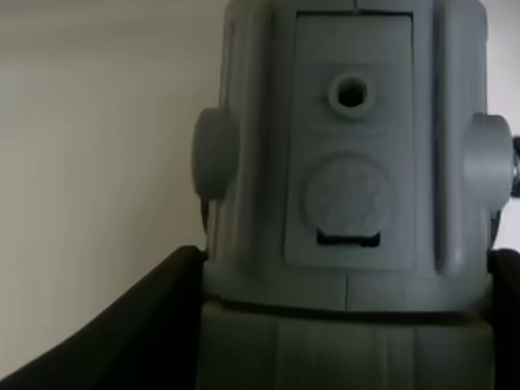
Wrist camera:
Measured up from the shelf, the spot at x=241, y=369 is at 0.056 metres.
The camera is 0.138 metres above the shelf.
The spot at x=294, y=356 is 0.058 metres above the shelf.
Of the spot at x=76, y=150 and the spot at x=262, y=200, the spot at x=76, y=150 is lower.
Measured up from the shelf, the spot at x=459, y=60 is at 0.063 metres.
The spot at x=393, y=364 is 0.058 metres above the shelf.
